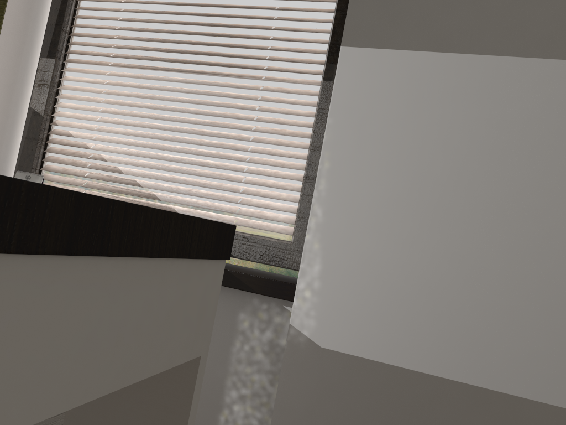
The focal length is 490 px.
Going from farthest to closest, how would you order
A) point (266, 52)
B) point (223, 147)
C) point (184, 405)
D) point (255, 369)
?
point (266, 52) > point (223, 147) > point (255, 369) > point (184, 405)

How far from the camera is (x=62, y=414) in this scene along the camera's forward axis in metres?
0.75

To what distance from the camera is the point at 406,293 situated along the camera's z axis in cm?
116

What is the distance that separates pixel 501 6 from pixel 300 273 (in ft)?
2.64

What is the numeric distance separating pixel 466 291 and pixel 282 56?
1172cm

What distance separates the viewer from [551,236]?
1.09 m

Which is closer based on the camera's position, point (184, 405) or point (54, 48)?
point (184, 405)

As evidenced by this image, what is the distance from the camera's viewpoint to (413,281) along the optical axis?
1158 mm

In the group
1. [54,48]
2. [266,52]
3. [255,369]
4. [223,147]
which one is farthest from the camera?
[266,52]

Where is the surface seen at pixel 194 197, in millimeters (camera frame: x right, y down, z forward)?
(-2000, -330, 11050)

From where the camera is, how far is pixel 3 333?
357 mm

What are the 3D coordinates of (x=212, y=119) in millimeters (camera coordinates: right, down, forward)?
(-1607, -2124, 11179)

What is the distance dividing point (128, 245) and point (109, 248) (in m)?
0.03

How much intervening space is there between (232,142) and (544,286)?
1072 cm

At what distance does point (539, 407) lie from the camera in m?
1.06

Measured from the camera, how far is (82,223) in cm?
41

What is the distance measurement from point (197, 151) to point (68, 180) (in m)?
0.53

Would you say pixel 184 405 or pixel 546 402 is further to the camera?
pixel 546 402

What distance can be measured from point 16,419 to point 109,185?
1.49 metres

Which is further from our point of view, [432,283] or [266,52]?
[266,52]

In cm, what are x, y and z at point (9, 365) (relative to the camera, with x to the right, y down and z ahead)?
(-21, 12, 37)

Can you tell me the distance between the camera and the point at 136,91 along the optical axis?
401 inches

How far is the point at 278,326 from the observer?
1350mm
